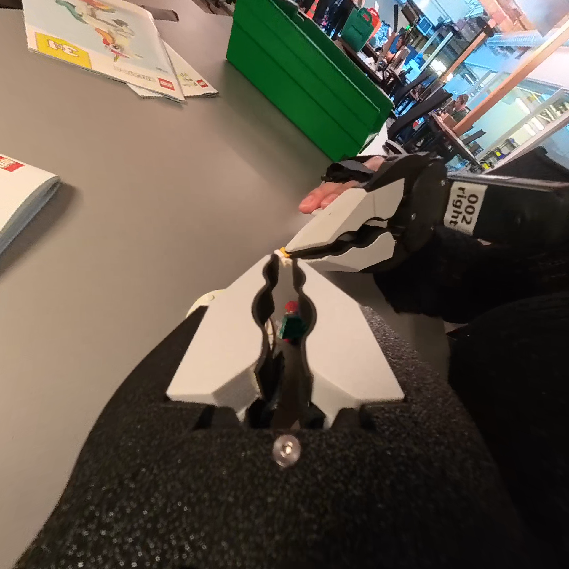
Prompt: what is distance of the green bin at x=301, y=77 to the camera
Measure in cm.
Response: Approx. 37.7cm.

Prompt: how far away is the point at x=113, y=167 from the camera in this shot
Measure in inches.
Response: Approx. 7.3in.

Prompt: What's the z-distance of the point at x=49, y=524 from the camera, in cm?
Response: Approx. 4.4cm.

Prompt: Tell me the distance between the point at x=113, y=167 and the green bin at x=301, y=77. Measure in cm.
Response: Approx. 34.4cm.

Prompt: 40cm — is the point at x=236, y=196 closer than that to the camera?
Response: Yes.

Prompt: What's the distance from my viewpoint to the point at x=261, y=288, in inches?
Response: Approx. 4.1in.

